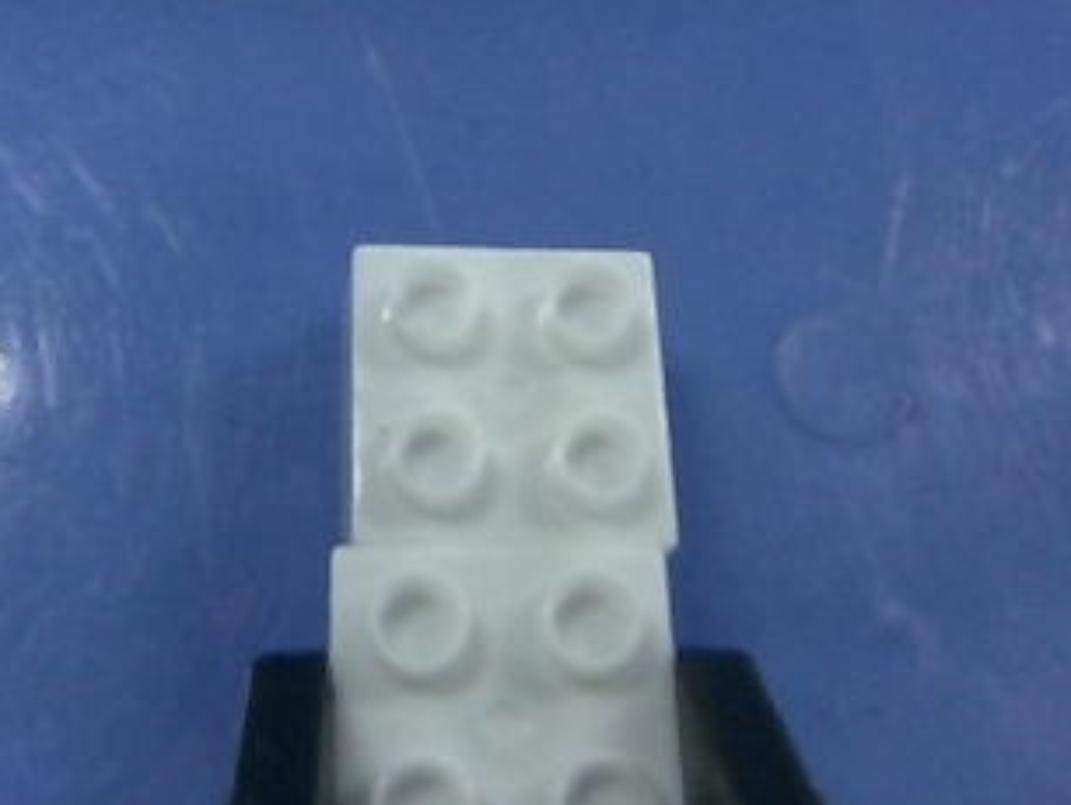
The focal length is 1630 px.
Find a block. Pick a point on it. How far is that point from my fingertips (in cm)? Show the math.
Where the fingertips would meet: at (501, 754), depth ≈ 16.0 cm
Block: at (509, 428), depth ≈ 16.3 cm
Forward = object depth − fingertip depth = 16.3 − 16.0 = 0.3 cm
Right of the fingertips ≈ 0.1 cm
Down from the fingertips ≈ -3.1 cm
Distance = √(forward² + right² + down²) = √(0.3² + 0.1² + (-3.1)²) = 3.1 cm
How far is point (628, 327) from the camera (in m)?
0.168
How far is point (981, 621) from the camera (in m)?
0.178
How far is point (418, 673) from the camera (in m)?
0.149
